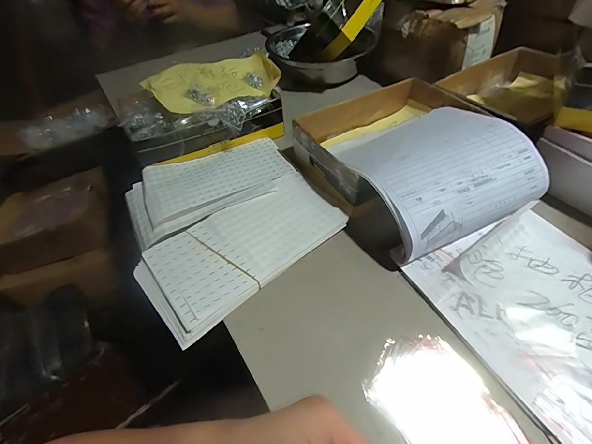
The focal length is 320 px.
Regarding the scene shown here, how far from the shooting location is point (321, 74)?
2.277 feet

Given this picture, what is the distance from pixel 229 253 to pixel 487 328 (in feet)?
0.975

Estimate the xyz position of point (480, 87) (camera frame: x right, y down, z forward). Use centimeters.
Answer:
(35.7, -26.1, 62.4)

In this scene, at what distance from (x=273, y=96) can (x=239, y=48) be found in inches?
24.06

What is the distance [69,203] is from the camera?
990 millimetres

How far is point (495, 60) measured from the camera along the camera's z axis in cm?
61.6

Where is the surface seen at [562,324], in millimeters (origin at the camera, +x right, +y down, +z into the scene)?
(273, 105, 328)

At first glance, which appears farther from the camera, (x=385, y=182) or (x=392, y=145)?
(x=392, y=145)

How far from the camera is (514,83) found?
660 mm

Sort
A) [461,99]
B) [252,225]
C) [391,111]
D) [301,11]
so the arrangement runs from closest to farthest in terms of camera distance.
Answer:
[252,225], [461,99], [391,111], [301,11]

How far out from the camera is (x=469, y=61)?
23.62 inches

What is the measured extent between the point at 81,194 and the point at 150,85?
2.074ft

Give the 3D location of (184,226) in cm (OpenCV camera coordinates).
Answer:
(-15.5, 0.6, 44.5)

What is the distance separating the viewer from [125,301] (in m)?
1.039

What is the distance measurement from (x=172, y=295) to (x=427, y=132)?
0.396 metres

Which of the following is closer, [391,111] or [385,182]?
[385,182]

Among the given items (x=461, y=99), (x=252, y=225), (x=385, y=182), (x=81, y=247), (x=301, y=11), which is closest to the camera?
(x=385, y=182)

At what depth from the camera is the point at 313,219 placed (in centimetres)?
43.0

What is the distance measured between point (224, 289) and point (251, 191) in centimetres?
16.4

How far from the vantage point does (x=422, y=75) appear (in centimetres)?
65.0

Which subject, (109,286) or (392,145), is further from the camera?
(109,286)

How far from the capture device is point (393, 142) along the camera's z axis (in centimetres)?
45.1

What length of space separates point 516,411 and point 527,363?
0.048 metres
